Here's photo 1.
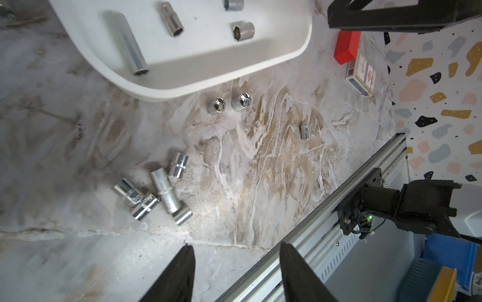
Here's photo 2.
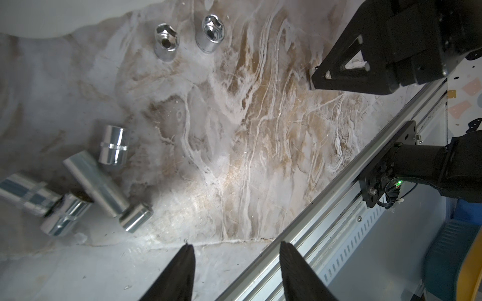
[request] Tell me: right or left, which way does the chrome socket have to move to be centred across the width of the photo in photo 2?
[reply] right
